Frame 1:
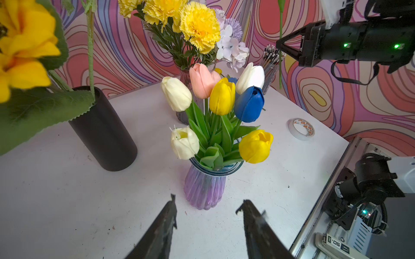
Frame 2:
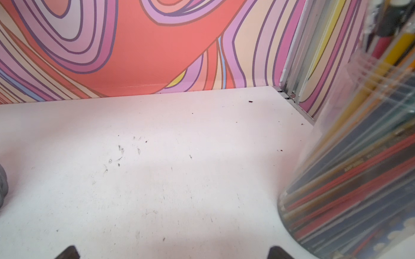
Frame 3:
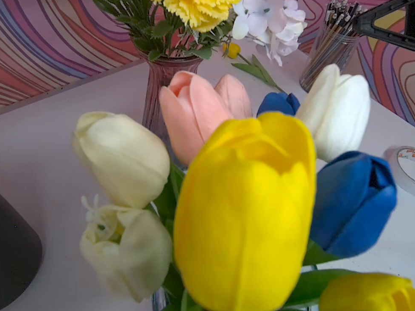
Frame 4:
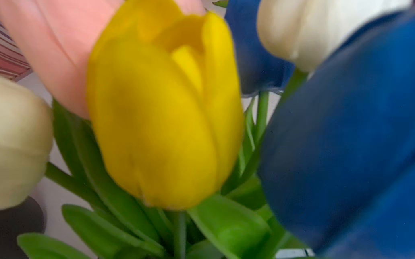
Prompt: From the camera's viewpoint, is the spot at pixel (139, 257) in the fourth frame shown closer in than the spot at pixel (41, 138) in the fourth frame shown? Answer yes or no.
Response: no

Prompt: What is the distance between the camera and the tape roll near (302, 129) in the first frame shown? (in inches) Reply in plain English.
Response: Maybe 22.8 in.

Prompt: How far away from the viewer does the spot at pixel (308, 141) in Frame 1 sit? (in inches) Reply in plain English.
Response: I'd estimate 22.1 in.

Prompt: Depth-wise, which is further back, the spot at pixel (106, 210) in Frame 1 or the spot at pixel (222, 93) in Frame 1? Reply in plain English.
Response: The spot at pixel (106, 210) in Frame 1, it's more distant.

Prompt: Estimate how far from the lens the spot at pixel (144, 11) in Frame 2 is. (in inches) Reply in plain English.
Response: That's 14.2 in.

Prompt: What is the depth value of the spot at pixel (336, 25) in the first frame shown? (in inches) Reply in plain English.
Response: Its depth is about 10.5 in.

